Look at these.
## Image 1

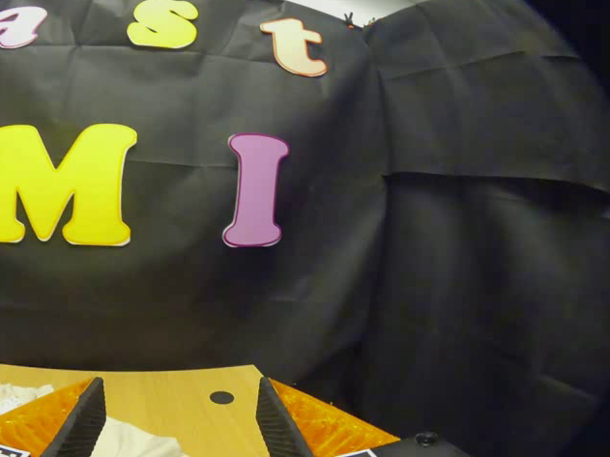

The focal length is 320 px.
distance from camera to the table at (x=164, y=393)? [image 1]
54.7 cm.

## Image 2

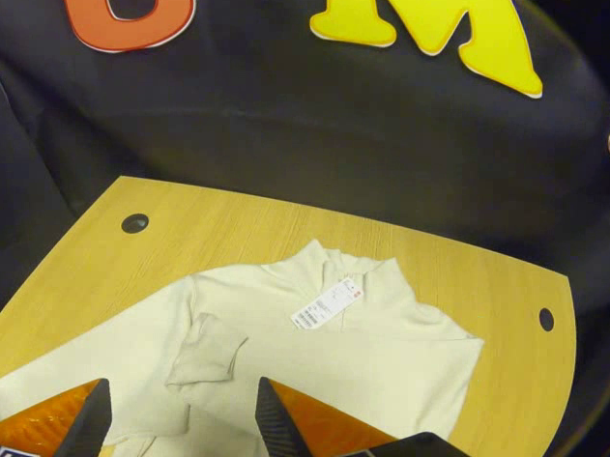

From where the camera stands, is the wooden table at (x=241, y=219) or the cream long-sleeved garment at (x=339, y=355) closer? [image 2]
The cream long-sleeved garment.

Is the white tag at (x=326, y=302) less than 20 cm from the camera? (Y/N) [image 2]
N.

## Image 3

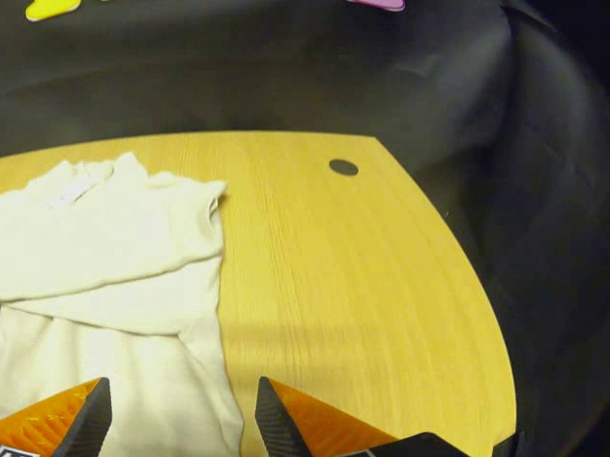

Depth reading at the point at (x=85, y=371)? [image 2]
30.6 cm.

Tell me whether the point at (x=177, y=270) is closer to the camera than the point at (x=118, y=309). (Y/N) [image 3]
N.

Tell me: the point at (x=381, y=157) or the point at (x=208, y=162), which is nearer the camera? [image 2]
The point at (x=381, y=157).

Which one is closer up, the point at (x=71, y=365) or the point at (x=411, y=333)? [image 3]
The point at (x=71, y=365).

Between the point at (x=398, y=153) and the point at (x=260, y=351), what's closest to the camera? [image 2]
The point at (x=260, y=351).

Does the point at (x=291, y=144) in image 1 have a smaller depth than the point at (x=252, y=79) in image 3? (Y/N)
N.

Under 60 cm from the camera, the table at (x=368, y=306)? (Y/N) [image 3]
Y.

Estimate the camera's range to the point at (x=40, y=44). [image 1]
44.0 cm.

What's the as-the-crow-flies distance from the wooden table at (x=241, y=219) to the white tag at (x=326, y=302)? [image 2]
25.1 cm.

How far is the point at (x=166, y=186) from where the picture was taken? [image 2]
65.6 cm.

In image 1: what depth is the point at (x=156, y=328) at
64.5 cm.

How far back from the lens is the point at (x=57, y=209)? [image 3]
36.4 cm.

